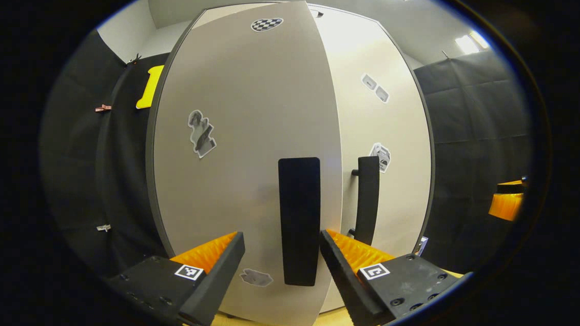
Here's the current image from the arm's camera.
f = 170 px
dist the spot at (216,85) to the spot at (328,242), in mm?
225 millimetres

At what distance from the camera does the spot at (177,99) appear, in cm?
17.3 centimetres

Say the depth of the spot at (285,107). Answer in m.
0.156 metres

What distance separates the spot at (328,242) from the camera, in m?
0.121 metres

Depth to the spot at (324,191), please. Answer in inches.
6.0 inches

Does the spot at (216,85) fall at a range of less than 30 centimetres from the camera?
Yes

